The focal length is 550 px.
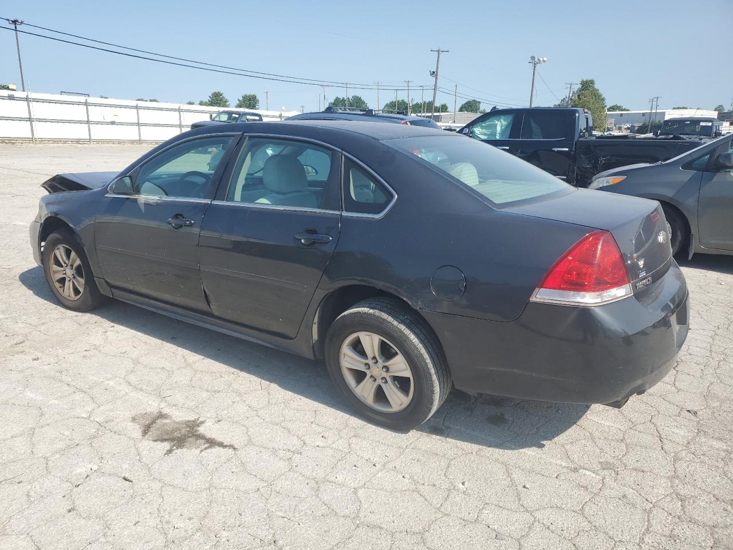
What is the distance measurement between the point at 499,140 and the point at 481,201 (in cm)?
809

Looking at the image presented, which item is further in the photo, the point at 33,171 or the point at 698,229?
the point at 33,171

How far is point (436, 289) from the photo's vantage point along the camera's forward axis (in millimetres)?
2623

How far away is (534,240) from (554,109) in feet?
27.9

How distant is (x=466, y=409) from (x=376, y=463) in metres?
0.75

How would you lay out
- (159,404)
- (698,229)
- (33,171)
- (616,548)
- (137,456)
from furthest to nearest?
(33,171) → (698,229) → (159,404) → (137,456) → (616,548)

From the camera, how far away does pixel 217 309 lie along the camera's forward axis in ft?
11.6

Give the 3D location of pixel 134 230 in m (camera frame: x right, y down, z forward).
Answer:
(-1.62, -0.31, 3.85)

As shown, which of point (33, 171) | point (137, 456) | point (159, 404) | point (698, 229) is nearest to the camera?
point (137, 456)

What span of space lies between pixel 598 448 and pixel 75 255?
4005 mm

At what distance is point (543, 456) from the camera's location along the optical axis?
277 centimetres

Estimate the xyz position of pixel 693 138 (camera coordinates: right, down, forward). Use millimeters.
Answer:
(5413, -2259, 9102)

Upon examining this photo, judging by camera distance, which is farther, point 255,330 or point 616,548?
point 255,330

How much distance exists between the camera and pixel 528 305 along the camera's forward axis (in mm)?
2436

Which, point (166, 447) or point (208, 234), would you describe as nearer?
point (166, 447)

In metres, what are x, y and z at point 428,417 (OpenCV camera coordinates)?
(0.32, 0.73, 2.82)

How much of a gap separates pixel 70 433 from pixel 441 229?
2.19m

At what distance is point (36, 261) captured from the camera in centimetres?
481

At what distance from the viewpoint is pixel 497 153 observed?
3674 millimetres

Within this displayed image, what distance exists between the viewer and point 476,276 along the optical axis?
253 centimetres

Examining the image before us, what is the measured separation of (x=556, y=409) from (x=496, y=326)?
40.6 inches

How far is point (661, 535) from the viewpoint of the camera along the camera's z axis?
2223 mm

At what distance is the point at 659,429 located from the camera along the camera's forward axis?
2988mm
